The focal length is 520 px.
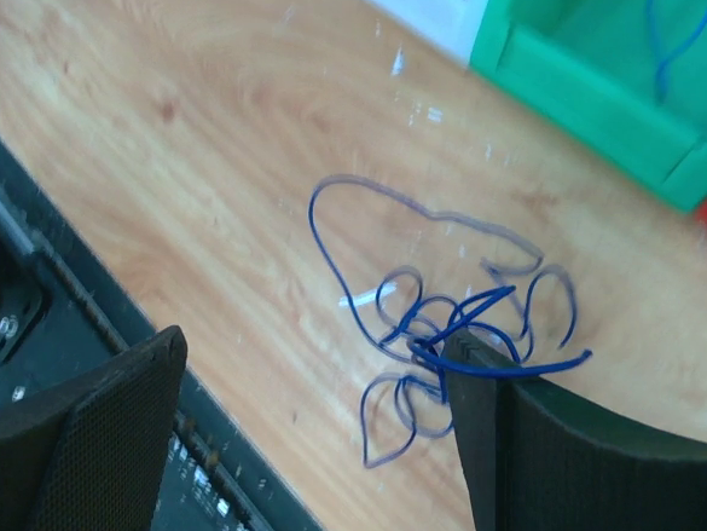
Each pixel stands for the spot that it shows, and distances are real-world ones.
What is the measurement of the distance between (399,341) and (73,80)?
352 millimetres

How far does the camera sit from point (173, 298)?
0.341m

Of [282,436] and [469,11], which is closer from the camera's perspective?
[469,11]

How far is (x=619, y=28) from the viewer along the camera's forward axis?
26.1 cm

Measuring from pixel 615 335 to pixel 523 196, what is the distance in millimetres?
80

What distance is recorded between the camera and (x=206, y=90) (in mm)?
362

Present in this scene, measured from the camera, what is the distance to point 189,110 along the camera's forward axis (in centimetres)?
36.5

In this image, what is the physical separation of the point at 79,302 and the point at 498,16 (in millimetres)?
335

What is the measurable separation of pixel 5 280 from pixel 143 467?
36.5 centimetres

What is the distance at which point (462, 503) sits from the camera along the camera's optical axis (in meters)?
0.251

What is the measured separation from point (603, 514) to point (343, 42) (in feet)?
1.033

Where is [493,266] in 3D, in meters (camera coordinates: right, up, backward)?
(0.071, -0.001, -0.266)

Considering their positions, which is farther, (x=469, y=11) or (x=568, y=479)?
(x=469, y=11)

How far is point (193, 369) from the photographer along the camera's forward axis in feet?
1.066

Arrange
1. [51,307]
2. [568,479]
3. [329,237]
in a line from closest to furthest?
[568,479] < [329,237] < [51,307]

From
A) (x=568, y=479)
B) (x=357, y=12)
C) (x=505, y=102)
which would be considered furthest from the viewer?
(x=357, y=12)

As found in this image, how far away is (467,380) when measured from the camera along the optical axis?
12.4cm

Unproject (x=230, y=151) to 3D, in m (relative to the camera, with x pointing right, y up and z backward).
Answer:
(-0.082, 0.076, -0.344)

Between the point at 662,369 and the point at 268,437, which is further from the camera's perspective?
the point at 268,437

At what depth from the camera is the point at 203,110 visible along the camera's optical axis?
14.16 inches

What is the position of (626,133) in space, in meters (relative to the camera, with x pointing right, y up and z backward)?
(0.113, 0.054, -0.218)

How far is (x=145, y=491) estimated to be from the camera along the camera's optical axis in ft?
0.374

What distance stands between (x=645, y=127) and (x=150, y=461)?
0.214 metres
